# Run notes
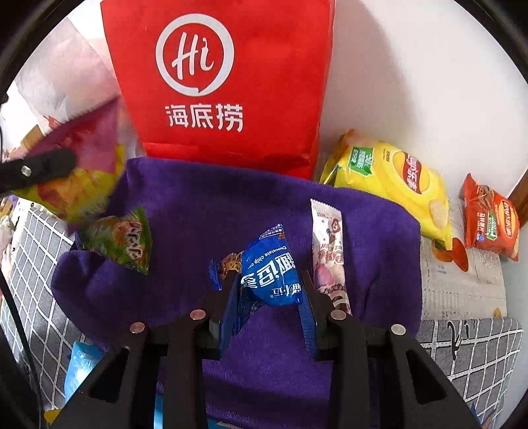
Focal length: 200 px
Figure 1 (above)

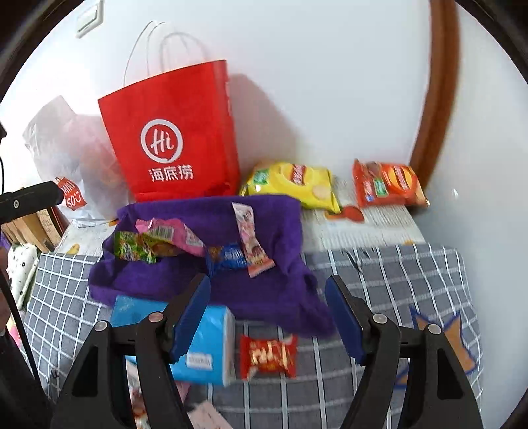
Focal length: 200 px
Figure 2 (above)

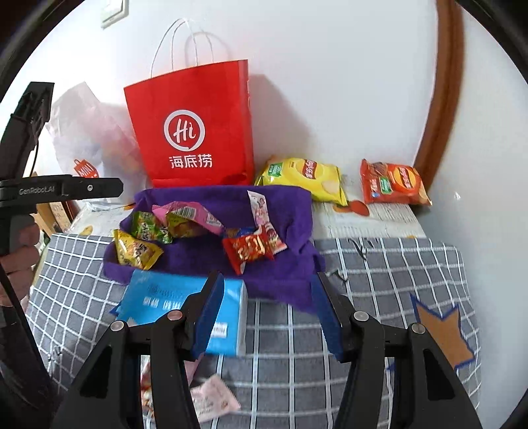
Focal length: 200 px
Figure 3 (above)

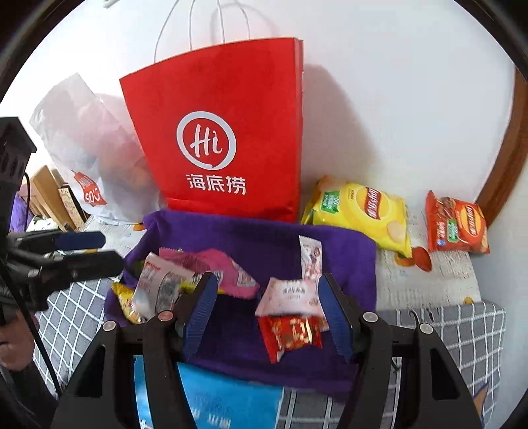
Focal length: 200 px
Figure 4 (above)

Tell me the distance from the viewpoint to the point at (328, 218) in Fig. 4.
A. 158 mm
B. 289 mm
B.
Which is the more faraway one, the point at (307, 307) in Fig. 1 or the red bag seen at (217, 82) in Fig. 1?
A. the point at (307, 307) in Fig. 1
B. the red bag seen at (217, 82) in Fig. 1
B.
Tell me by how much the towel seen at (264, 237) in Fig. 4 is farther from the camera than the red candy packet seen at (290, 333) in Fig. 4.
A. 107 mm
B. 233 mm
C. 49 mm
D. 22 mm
A.
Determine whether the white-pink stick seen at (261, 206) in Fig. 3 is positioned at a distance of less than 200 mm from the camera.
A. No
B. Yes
A.
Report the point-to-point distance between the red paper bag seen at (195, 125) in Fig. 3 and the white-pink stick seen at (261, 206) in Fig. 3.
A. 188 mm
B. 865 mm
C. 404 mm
A.
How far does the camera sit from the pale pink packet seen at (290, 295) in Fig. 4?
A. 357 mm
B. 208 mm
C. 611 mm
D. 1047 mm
B.
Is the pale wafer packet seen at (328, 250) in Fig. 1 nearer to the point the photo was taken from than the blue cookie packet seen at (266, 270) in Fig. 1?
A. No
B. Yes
A.
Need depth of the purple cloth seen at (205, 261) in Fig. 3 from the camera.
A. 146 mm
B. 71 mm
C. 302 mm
C.
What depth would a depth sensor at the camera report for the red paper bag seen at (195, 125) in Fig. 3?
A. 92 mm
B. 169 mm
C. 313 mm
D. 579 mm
C.
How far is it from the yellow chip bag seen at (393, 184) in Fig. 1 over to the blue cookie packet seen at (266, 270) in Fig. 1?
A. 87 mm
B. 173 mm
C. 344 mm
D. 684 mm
B.
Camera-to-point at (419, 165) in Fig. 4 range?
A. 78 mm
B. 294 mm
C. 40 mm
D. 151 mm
B.
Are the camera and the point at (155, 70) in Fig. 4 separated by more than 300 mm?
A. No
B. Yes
A.
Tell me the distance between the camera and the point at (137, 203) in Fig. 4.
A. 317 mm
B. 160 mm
A.
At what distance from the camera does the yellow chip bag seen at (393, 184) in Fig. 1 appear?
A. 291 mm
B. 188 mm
B.
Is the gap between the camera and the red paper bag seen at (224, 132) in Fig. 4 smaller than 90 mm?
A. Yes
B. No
B.
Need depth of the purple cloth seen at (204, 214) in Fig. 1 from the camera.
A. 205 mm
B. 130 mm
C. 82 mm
A.
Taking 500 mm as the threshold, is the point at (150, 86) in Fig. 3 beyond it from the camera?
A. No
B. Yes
A.
